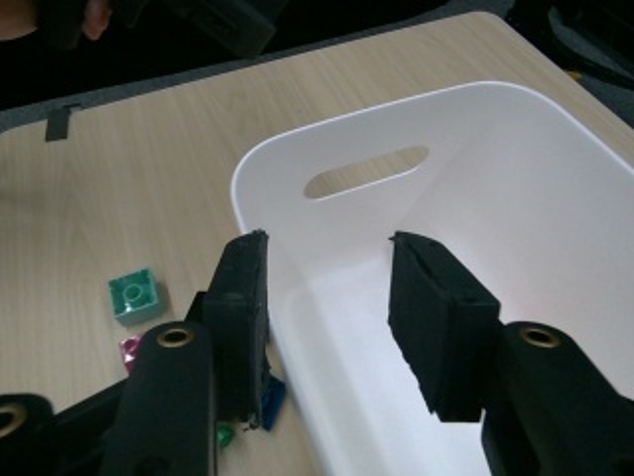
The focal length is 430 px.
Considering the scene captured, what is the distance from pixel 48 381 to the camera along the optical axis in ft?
0.940

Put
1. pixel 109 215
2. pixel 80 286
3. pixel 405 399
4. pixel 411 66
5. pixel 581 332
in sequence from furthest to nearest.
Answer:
pixel 411 66 > pixel 109 215 > pixel 80 286 > pixel 405 399 > pixel 581 332

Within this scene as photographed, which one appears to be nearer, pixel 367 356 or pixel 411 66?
pixel 367 356

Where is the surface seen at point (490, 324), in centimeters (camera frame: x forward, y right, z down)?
(7.4, 2.9, 1.4)

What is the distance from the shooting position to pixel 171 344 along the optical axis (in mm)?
66

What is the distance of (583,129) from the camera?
223mm

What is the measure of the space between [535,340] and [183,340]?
57 millimetres

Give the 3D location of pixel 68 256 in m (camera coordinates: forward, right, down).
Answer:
(0.340, -0.204, 0.015)

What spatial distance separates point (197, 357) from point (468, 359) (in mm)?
46

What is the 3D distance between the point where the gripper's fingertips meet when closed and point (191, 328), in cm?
5.0

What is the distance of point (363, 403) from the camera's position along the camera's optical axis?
0.935 feet

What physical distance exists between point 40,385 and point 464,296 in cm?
31.5

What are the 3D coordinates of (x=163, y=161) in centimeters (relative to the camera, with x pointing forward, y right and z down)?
(39.9, -14.5, -7.2)

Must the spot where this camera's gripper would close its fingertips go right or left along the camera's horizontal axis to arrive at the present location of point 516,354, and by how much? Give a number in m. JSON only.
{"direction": "right", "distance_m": 0.027}

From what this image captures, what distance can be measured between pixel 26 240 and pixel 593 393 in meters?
0.402

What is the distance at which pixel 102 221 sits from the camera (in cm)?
36.1

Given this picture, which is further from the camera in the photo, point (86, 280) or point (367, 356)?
point (86, 280)

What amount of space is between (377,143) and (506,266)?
133mm

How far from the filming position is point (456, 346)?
0.075 m

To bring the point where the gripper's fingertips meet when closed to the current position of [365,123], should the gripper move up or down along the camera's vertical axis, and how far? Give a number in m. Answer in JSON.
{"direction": "up", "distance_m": 0.067}

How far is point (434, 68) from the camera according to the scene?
487 mm

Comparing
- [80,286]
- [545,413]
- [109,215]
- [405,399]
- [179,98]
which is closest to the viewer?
[545,413]

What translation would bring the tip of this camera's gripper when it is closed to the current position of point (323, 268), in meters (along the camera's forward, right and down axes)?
(0.216, 0.003, 0.017)

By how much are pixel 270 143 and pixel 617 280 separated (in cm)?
19.2

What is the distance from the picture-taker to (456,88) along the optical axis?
0.776 ft

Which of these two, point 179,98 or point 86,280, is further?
point 179,98

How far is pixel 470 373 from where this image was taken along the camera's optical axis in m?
0.077
